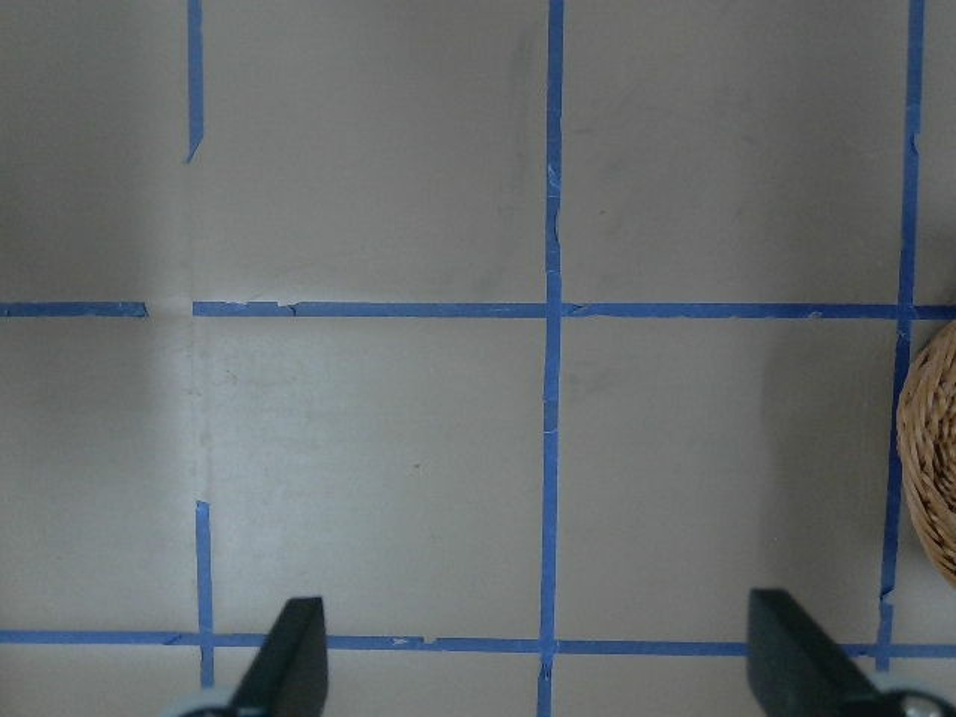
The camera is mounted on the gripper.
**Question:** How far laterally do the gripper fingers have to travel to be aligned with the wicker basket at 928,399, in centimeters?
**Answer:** 24.6cm to the right

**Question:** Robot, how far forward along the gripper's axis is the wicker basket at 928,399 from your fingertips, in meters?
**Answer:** Approx. 0.246m

